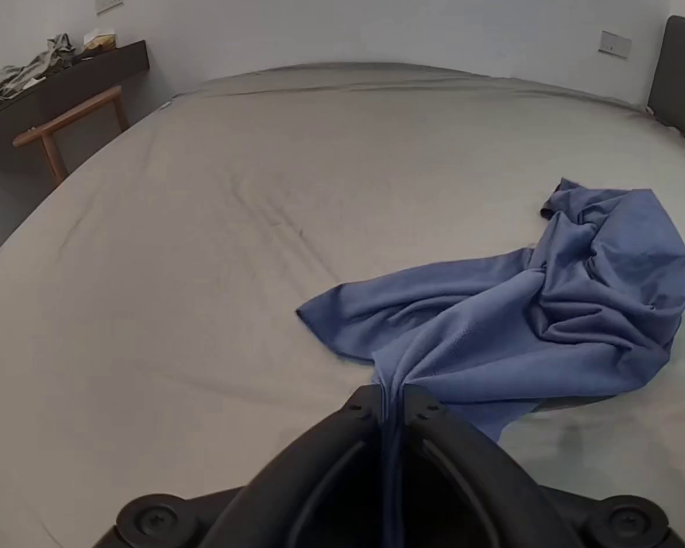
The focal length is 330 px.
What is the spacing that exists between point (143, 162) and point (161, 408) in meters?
0.55

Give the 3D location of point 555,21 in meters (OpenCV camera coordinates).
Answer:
(0.795, -0.980, 0.829)

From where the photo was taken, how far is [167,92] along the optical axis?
1219mm

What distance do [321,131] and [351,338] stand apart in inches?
19.18

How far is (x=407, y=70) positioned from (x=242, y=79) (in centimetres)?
61.7

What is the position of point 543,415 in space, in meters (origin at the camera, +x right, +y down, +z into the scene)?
(0.146, 0.111, 0.203)

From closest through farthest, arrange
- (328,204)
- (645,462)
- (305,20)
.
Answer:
1. (645,462)
2. (328,204)
3. (305,20)

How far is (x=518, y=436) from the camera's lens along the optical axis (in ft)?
0.65

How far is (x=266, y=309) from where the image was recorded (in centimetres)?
30.9

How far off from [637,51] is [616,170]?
1076 millimetres

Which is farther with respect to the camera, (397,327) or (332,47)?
(332,47)

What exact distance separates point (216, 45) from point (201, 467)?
1.42m

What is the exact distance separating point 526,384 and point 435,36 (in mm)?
1261

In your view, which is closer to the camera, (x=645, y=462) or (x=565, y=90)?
(x=645, y=462)

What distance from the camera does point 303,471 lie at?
0.222ft

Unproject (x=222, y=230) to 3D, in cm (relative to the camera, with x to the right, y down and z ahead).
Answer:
(-15.4, -5.3, 40.2)

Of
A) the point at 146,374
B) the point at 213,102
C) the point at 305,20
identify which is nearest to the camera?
the point at 146,374

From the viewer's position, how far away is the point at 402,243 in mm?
361

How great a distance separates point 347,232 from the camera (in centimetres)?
38.1

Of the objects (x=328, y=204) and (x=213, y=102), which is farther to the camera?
(x=213, y=102)

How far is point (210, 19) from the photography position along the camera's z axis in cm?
98.7

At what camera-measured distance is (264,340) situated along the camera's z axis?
28.4cm

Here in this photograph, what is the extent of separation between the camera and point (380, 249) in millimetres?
357
